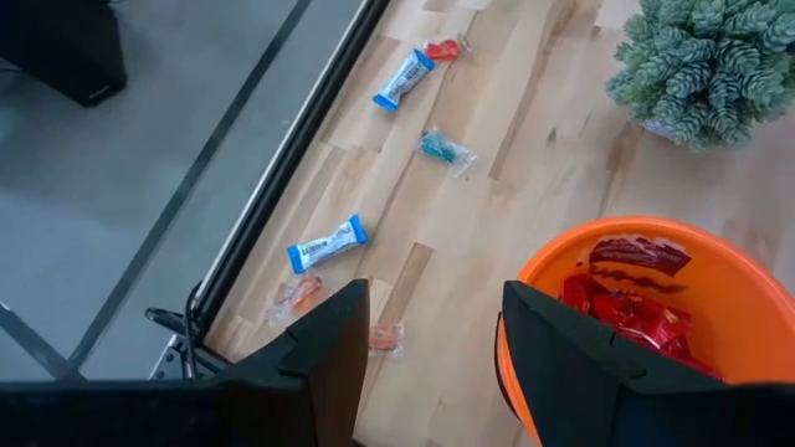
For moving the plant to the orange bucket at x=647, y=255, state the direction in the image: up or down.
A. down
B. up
A. down
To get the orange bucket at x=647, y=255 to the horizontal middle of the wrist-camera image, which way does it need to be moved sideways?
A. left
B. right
A. left
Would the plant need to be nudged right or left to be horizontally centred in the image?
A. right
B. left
B. left
